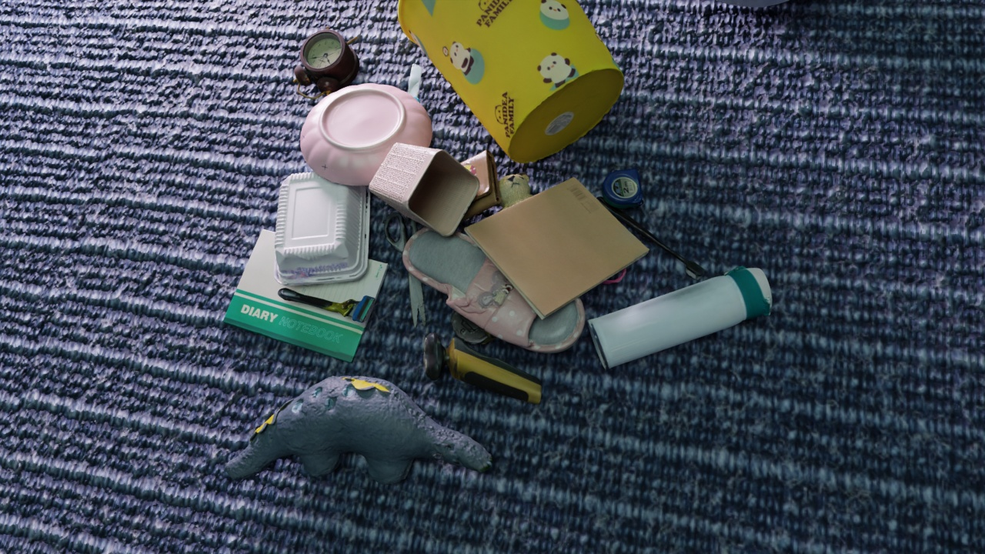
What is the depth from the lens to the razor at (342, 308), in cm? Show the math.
Opposite edges: (278, 294), (373, 303)
True size parallel to the image plane ≈ 13.4 cm
Size in pixels = √((373 - 278)² + (303 - 294)²) = 95 px
Focal length ≈ 710 px
Distance from the camera = focal length × true size / size in pixels = 710 × 13.4 / 95 = 100.1 cm
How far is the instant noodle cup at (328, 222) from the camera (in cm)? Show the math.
Opposite edges: (313, 172), (313, 284)
True size parallel to the image plane ≈ 16.0 cm
Size in pixels = 284 - 172 = 112 px
Distance from the camera = focal length × true size / size in pixels = 710 × 16.0 / 112 = 101.4 cm
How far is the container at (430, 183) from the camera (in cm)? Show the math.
Opposite edges: (383, 161), (468, 210)
True size parallel to the image plane ≈ 13.0 cm
Size in pixels = √((468 - 383)² + (210 - 161)²) = 98 px
Distance from the camera = focal length × true size / size in pixels = 710 × 13.0 / 98 = 94.2 cm
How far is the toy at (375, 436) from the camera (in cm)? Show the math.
Opposite edges: (235, 456), (491, 465)
True size parallel to the image plane ≈ 32.4 cm
Size in pixels = √((491 - 235)² + (465 - 456)²) = 256 px
Distance from the camera = focal length × true size / size in pixels = 710 × 32.4 / 256 = 89.9 cm
